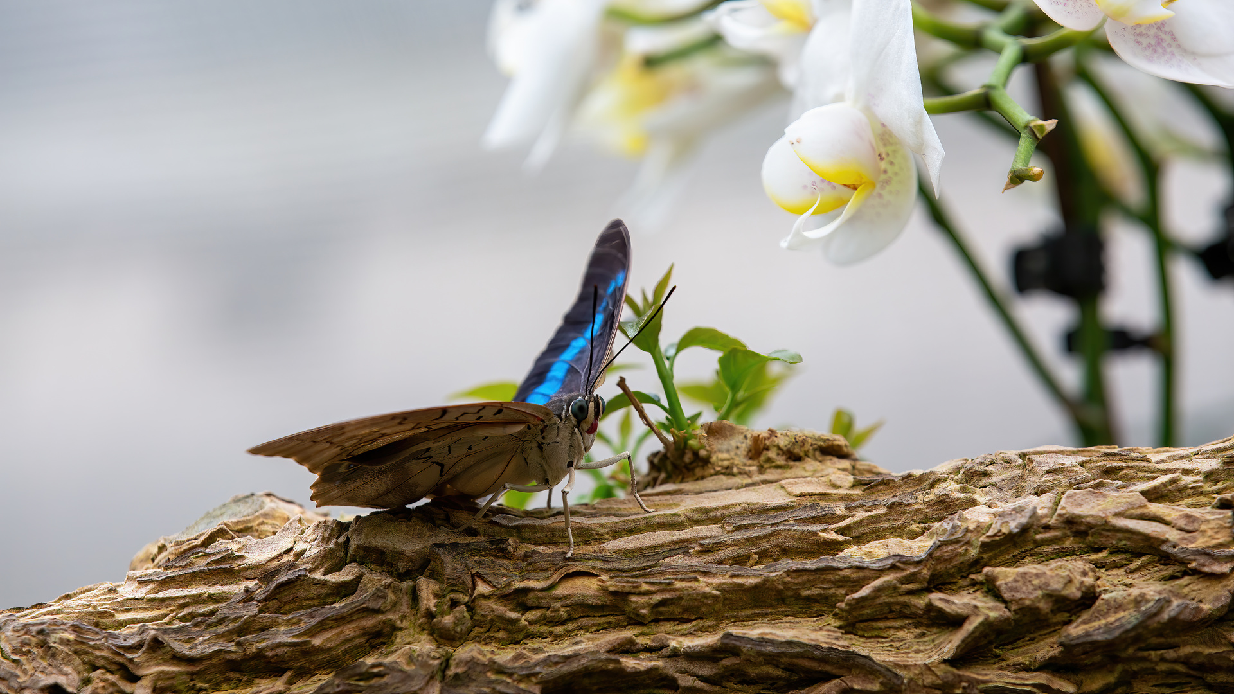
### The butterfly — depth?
146 mm.

